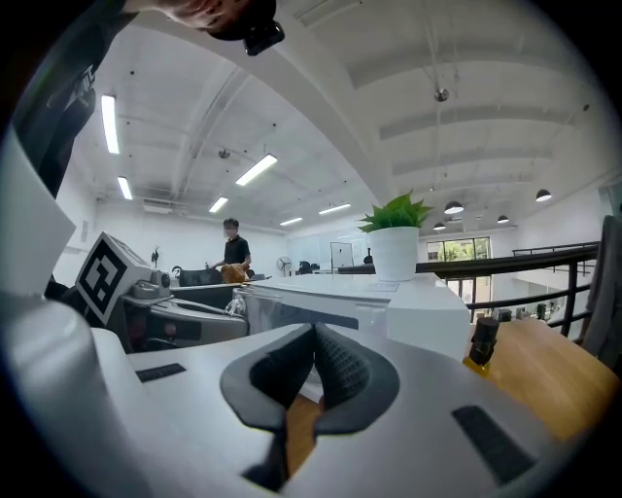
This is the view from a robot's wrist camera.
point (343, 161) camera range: 363 cm
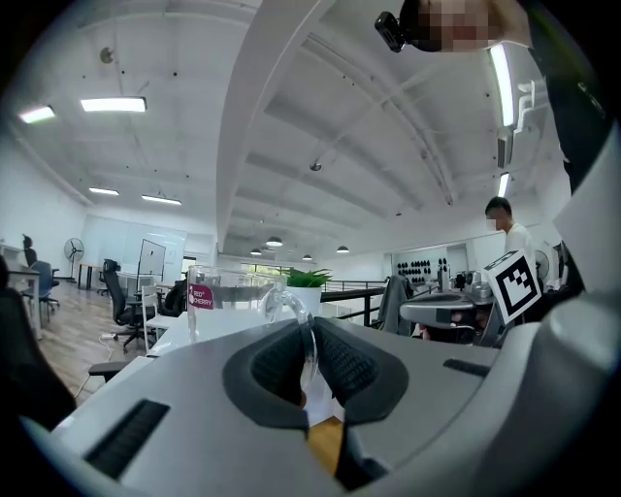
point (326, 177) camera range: 372 cm
